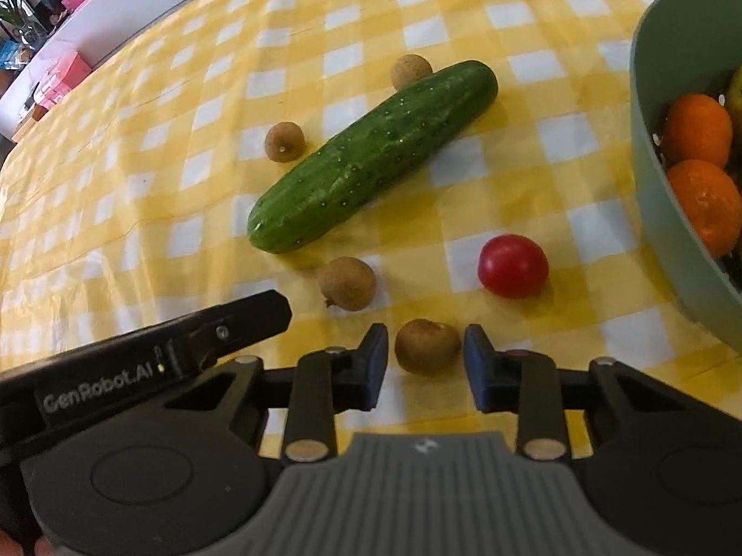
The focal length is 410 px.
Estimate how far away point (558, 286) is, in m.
0.176
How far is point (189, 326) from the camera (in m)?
0.104
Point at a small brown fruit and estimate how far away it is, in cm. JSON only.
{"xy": [425, 345], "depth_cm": 16.0}
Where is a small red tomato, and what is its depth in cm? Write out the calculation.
Position in the image: (512, 265)
Edges: (478, 266), (548, 266)
Apparent size = 548 - 478 = 70 px
Physical size: about 3.0 cm
Depth = focal length * physical size / apparent size = 410 * 3.0 / 70 = 17.6 cm
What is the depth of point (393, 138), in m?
0.189
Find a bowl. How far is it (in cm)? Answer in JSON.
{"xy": [698, 31], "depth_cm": 14.6}
